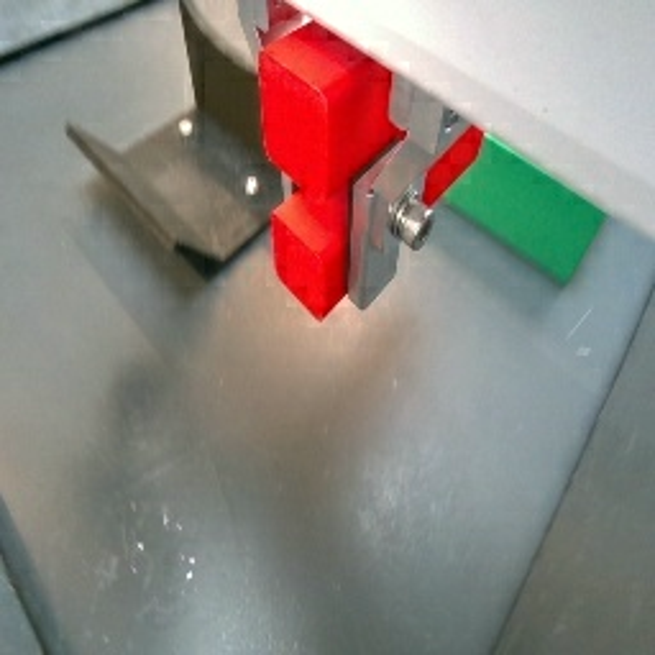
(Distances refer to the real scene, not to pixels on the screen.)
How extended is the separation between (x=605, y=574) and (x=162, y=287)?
245 millimetres

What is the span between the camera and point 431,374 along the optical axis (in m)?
0.22

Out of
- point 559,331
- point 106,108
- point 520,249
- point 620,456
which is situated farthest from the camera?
point 106,108

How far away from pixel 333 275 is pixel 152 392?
5.18 inches

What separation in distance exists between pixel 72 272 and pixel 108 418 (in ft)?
0.29

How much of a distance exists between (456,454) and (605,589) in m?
0.07

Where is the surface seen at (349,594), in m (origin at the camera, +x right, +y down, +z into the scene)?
(0.013, 0.087, 0.172)

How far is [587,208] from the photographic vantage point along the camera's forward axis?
0.23 metres

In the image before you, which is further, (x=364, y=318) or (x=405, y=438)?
(x=364, y=318)

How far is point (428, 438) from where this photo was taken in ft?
0.68

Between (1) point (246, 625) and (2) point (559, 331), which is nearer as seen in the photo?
(1) point (246, 625)

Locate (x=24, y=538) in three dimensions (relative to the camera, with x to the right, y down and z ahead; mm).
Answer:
(-133, 71, 178)

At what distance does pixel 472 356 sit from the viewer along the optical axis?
230mm

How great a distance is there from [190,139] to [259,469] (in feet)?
0.68

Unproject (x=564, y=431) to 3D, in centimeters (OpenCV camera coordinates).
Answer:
(13.0, 4.1, 21.0)

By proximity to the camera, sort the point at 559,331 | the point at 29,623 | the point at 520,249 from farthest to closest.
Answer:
1. the point at 520,249
2. the point at 559,331
3. the point at 29,623

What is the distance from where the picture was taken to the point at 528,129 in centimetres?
6.5

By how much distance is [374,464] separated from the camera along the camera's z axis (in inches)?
7.83

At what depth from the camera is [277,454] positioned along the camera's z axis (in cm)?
20.0

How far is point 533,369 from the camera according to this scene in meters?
0.23

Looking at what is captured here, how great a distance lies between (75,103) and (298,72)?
1.076 ft

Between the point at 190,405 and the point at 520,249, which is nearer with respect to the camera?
the point at 190,405

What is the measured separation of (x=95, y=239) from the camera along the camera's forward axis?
264 millimetres
